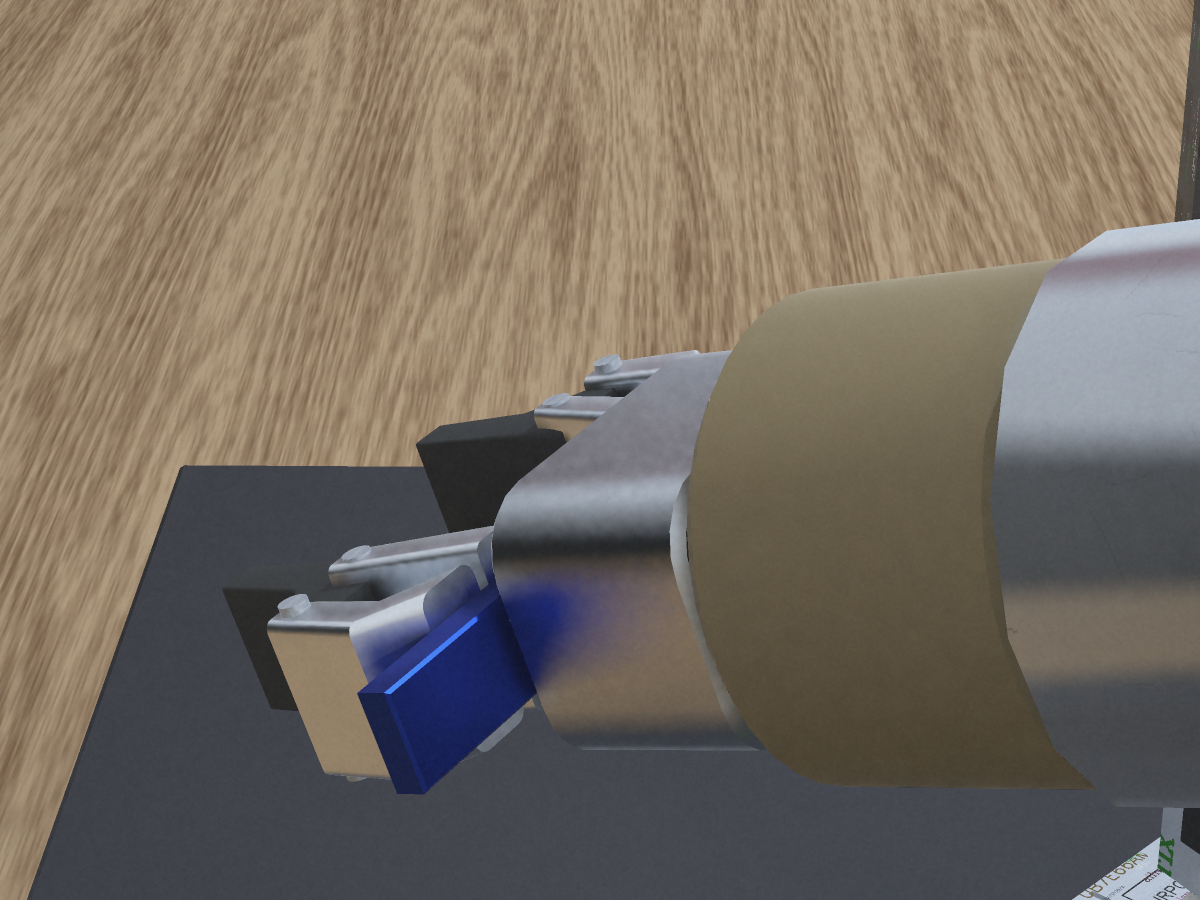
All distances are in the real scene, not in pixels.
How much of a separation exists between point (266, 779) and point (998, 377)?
19.38 inches

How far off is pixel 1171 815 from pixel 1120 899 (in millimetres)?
94

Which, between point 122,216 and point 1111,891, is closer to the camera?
point 1111,891

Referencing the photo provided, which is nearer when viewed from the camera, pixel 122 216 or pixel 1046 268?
pixel 1046 268

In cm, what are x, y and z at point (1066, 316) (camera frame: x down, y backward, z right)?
(-1.6, -34.3, 5.7)

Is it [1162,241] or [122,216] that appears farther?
[122,216]

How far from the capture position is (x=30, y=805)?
6.600 feet

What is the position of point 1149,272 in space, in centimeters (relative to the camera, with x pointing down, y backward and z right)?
(-2.1, -34.1, 6.6)

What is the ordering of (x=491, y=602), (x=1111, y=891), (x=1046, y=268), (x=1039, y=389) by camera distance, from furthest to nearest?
(x=1111, y=891) > (x=491, y=602) > (x=1046, y=268) > (x=1039, y=389)

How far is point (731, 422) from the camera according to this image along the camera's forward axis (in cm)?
37.0

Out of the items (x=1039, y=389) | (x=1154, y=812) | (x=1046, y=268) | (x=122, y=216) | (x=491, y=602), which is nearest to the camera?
(x=1039, y=389)

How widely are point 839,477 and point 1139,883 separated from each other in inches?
15.77

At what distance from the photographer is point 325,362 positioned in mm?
2741

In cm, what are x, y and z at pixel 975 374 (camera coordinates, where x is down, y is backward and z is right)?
(-0.9, -34.9, 4.6)

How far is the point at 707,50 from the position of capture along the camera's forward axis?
3.682 meters

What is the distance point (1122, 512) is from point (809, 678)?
0.055 meters

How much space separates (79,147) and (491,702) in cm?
302.1

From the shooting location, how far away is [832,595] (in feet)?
1.169

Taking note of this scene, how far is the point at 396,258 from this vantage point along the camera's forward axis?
2.997 m

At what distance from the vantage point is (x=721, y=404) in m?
0.373

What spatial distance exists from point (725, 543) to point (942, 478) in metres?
0.034

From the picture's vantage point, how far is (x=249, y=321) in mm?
2837

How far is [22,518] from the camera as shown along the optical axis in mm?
2431
